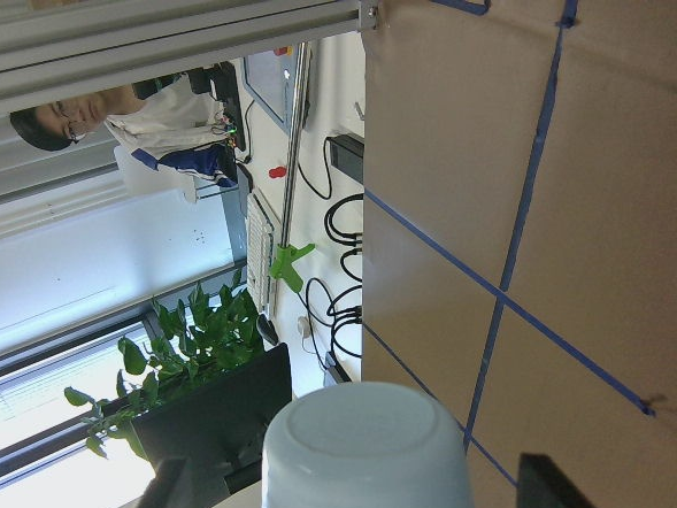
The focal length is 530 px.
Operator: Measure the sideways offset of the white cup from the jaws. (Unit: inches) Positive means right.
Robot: +0.1
